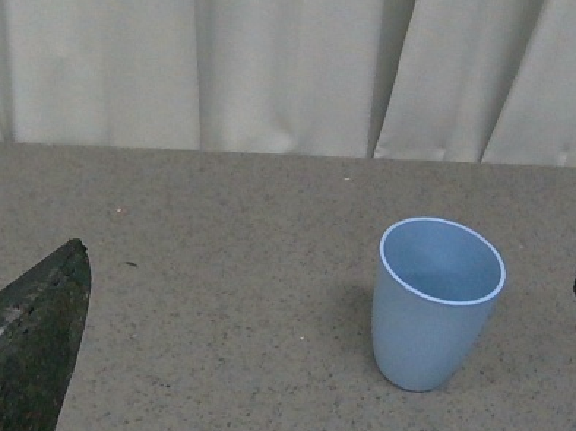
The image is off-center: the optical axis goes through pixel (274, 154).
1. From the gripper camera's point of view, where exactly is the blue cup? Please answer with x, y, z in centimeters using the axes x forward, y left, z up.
(33.8, -9.5, -8.5)
